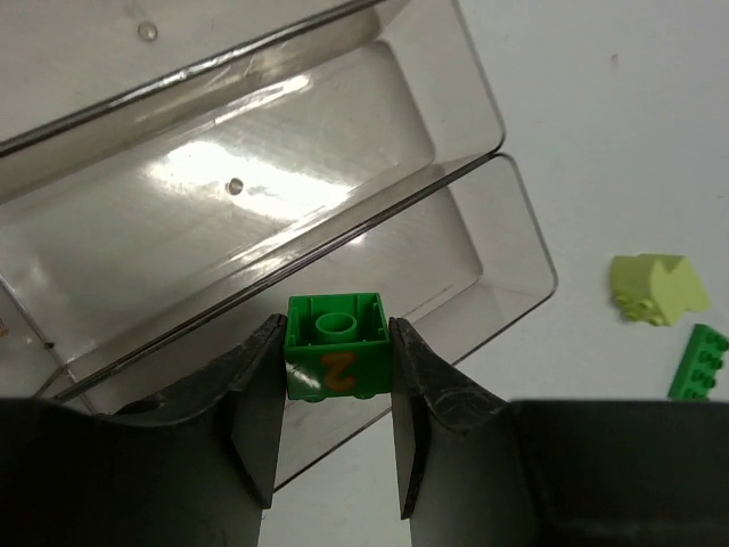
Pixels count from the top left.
line length the surface at column 174, row 408 to the surface at column 416, row 377 - 5 cm
distance from camera to the lime brick at column 658, row 290 - 29 cm
real distance the lime brick at column 658, row 290 to the surface at column 709, row 283 - 11 cm
the surface at column 695, row 221 depth - 34 cm
